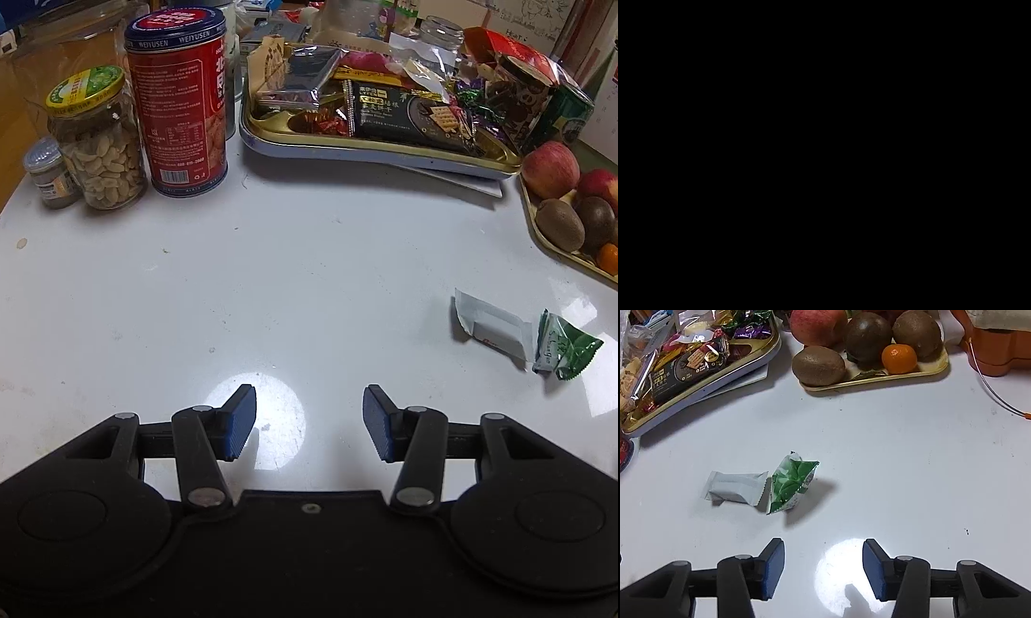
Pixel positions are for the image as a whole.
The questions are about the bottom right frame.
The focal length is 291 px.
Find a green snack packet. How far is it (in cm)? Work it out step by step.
Pixel: (793, 481)
Opposite edges: (775, 513), (801, 458)
Size in pixels = √((801 - 775)² + (513 - 458)²) = 61 px
Physical size ≈ 5.6 cm
Distance = focal length × physical size / size in pixels = 291 × 5.6 / 61 = 26.7 cm
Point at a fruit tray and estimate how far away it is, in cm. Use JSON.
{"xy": [940, 366], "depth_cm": 30.5}
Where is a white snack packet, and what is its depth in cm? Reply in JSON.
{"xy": [735, 487], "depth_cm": 29.2}
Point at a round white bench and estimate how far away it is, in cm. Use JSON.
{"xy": [896, 461], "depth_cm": 27.9}
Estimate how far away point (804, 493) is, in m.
0.290
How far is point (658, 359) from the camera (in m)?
0.413
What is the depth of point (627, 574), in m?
0.310
